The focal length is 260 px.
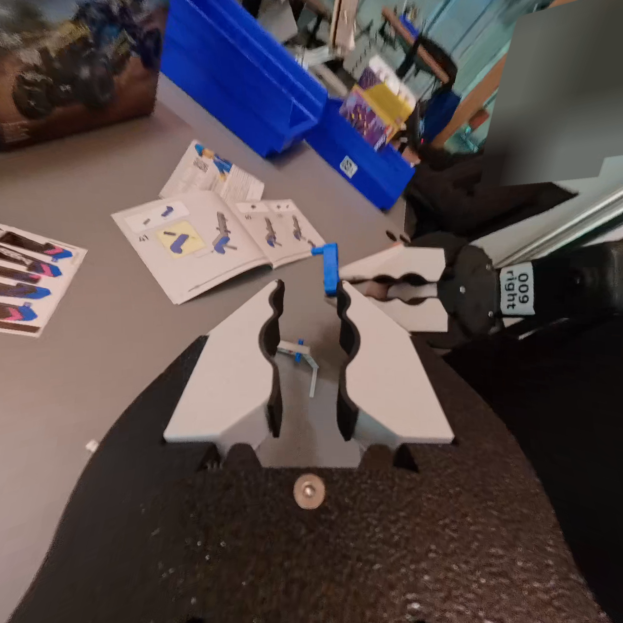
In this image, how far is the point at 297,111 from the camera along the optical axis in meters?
0.54

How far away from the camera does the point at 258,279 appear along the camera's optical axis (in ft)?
0.97

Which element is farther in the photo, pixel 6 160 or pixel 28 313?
pixel 6 160

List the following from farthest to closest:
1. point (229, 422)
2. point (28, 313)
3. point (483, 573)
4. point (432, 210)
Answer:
point (432, 210) → point (28, 313) → point (229, 422) → point (483, 573)

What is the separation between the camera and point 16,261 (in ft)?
0.58

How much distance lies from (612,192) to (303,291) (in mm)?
4312

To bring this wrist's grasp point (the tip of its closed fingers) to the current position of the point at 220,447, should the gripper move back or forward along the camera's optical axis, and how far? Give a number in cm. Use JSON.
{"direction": "back", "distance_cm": 9.0}

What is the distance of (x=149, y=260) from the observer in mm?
232

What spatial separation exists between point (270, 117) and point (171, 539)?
0.48 meters

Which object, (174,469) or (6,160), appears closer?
(174,469)

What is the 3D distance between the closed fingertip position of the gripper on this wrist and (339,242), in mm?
314

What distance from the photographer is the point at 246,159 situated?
16.31 inches

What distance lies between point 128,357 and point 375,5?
746.2 centimetres

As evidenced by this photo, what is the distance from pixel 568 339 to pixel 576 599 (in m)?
0.32

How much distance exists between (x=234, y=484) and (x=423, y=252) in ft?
0.62

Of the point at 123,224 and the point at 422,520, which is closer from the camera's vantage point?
the point at 422,520

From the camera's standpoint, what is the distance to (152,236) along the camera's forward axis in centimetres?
24.0

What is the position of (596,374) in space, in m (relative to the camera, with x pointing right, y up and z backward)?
(0.254, -0.056, -0.233)

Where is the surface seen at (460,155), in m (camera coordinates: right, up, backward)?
(0.529, 0.556, -0.930)

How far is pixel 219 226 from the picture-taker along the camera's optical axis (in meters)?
0.27

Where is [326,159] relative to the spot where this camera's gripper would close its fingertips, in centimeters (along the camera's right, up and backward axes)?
(3.9, 38.1, -52.8)

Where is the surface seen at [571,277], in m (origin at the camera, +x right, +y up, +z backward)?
(0.166, 0.022, -0.167)

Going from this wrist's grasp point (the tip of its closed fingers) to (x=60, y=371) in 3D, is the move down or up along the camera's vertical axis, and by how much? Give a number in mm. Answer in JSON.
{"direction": "down", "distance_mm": 52}

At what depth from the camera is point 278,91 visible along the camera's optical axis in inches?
14.45

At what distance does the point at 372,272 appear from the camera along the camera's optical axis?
0.556 feet

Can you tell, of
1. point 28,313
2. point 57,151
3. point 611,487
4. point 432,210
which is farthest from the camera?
point 432,210

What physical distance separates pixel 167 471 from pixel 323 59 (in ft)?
4.34
